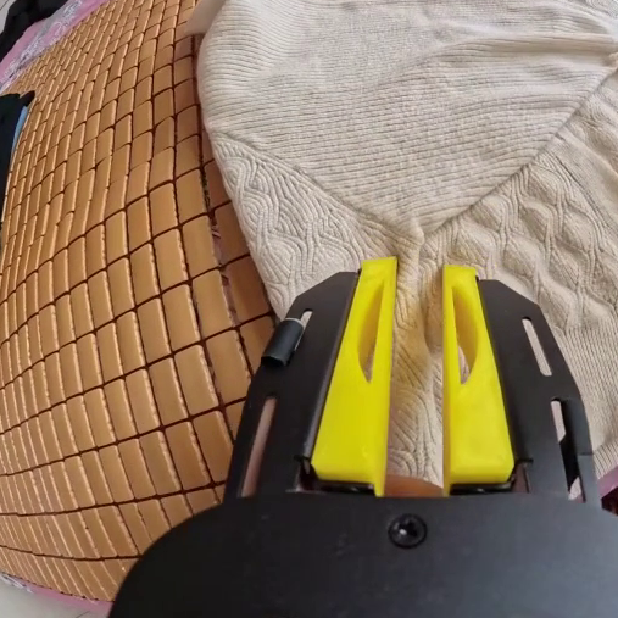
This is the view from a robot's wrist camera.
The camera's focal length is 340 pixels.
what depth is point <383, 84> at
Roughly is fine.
0.23m, roughly.
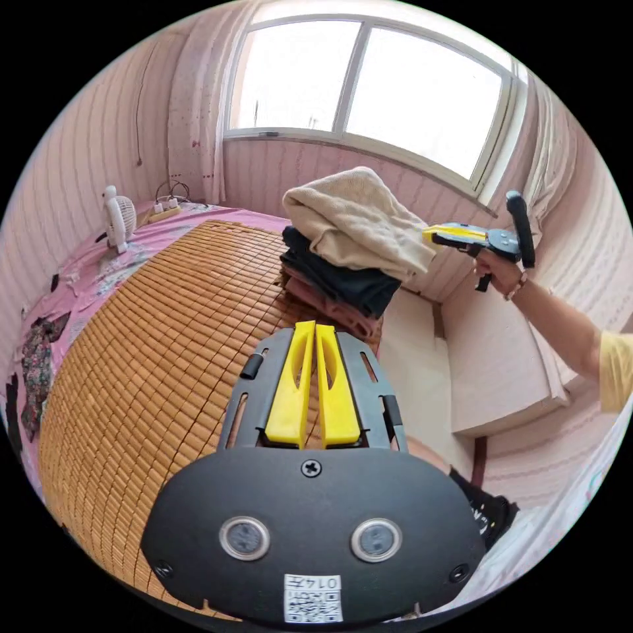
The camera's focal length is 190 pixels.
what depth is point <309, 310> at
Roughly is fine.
0.52m, roughly.
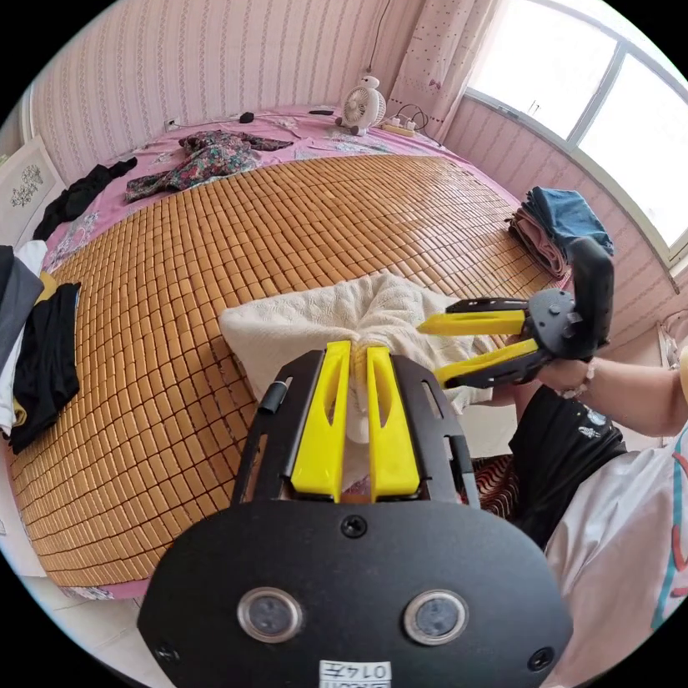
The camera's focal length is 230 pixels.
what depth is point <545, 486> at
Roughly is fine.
0.30m, roughly.
